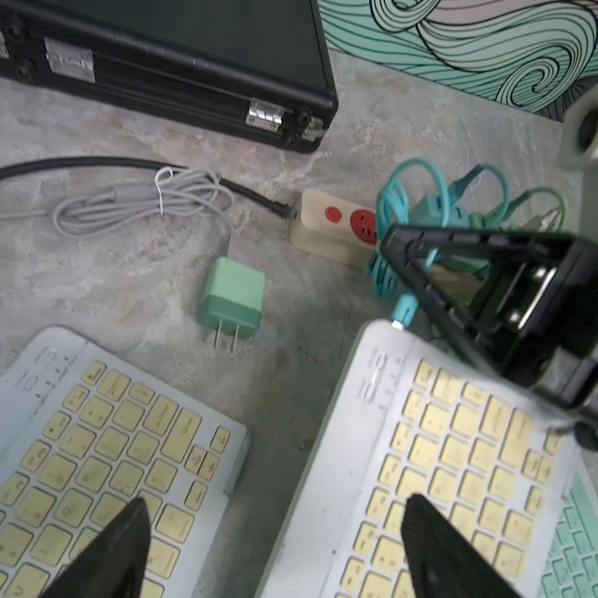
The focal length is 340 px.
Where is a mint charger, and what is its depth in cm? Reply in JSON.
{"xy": [233, 297], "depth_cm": 24.2}
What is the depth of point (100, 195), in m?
0.264
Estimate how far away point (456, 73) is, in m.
0.600
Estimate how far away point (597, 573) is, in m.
0.279
